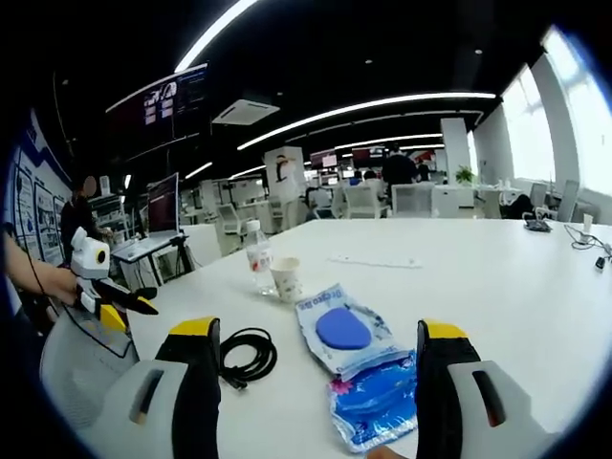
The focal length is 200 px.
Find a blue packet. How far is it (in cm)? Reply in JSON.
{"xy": [377, 389], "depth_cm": 17.1}
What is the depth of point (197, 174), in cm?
489.6
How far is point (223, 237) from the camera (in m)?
3.415
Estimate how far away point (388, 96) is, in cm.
319.3
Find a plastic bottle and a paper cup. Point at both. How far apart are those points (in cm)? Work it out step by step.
Plastic bottle: pixel (255, 243), depth: about 44.1 cm
Paper cup: pixel (285, 274), depth: about 39.5 cm
Difference in the image plane: about 9.6 cm
Depth difference = 44.1 - 39.5 = 4.6 cm
Total distance = sqrt(difference in the image plane^2 + depth difference^2) = sqrt(9.6^2 + 4.6^2) = 10.6 cm
